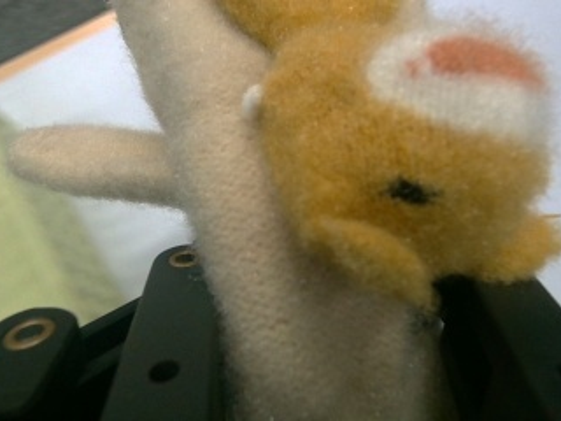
> distance camera the spot at (x=76, y=92)
[cm]
28.7 centimetres.
> distance camera the spot at (x=347, y=386)
[cm]
6.6 centimetres.
> distance camera the spot at (x=167, y=292)
[cm]
7.0 centimetres.
> distance camera the spot at (x=381, y=346)
[cm]
6.6 centimetres.
> distance camera the spot at (x=216, y=193)
[cm]
6.9 centimetres.
> distance camera the spot at (x=528, y=311)
[cm]
6.3 centimetres.
> Estimate how far from the lens the spot at (x=272, y=309) is. [cm]
6.5 centimetres.
> Using depth, how far is the spot at (x=381, y=346) from the spot at (x=528, y=311) (cm)?
2.5 centimetres.
